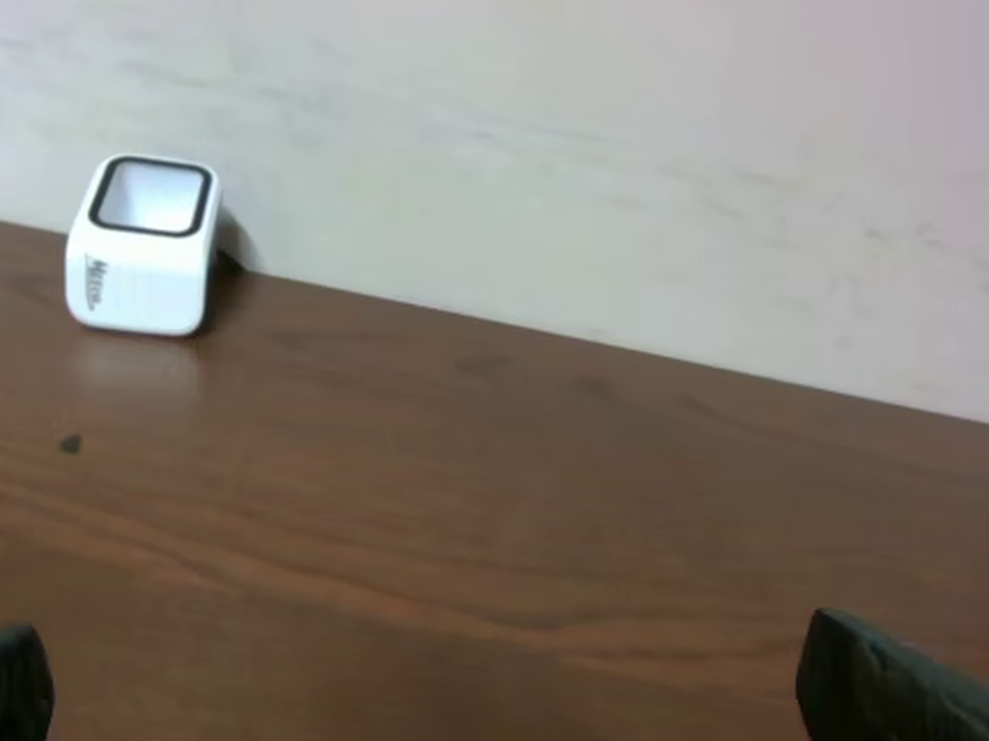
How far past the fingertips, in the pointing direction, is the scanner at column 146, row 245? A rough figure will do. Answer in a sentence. In the pointing direction, the distance still to close between the jaws and the scanner at column 146, row 245 is 15 in.
